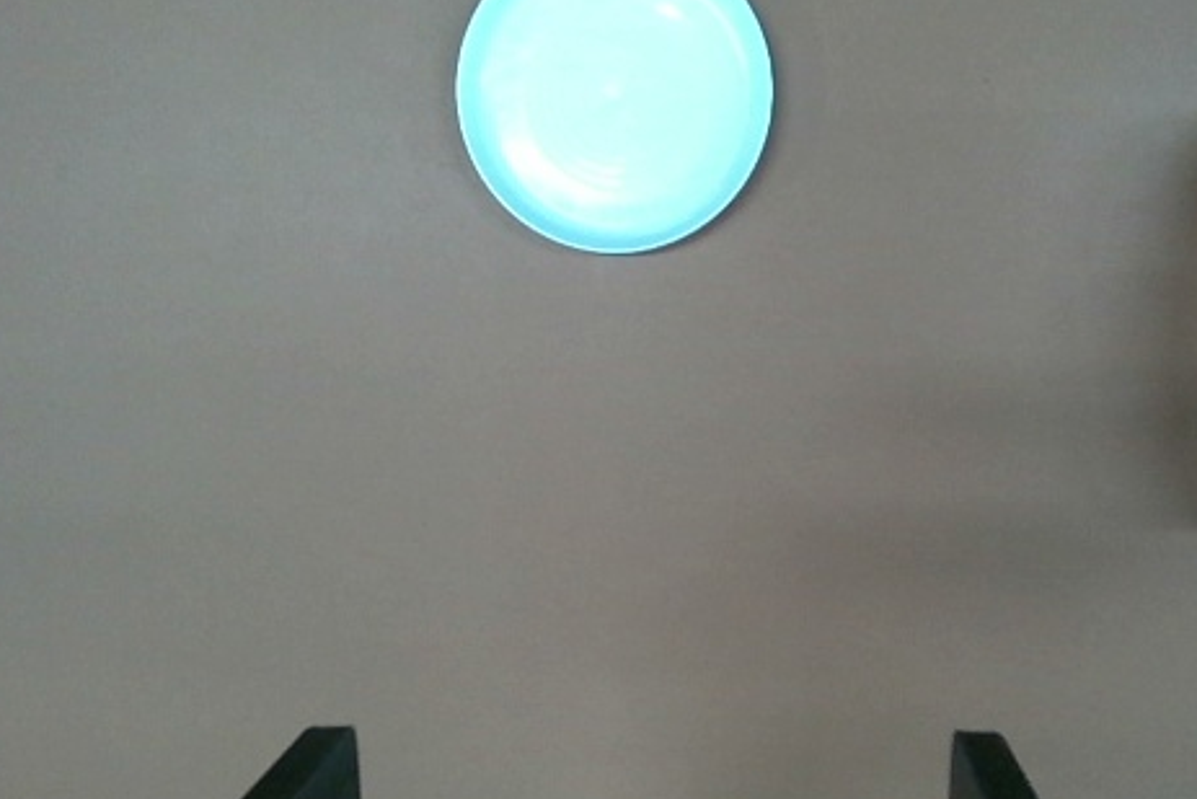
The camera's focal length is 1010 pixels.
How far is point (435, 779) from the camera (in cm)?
66.3
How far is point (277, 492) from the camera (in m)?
0.64
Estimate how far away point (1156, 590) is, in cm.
64.2
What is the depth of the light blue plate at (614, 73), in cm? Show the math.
Real span ≈ 18.5 cm
Opposite edges: (456, 90), (771, 90)
Span in the image = 771 - 456 = 315 px
Distance = focal length * real span / span in the image = 1010 * 18.5 / 315 = 59.3 cm
